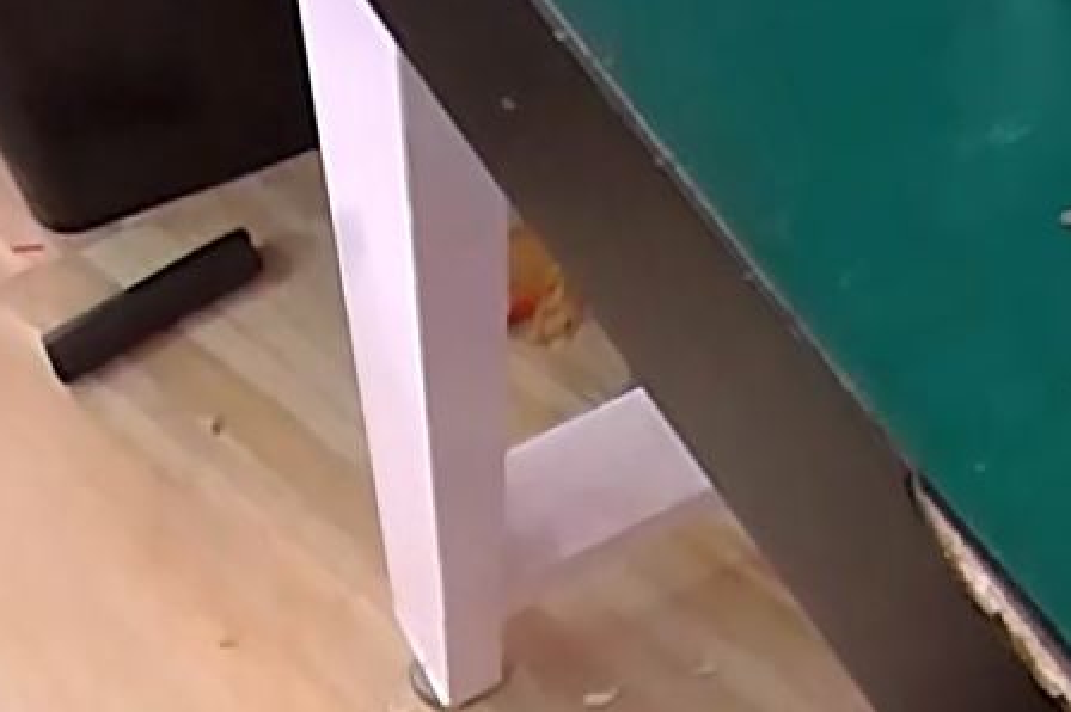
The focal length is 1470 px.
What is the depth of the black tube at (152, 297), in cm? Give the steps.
Endpoints: (50, 364), (258, 247)
Real size ≈ 17.9 cm
Apparent size = √((258 - 50)² + (364 - 247)²) = 239 px
Distance = focal length · real size / apparent size = 1470 · 17.9 / 239 = 110.1 cm
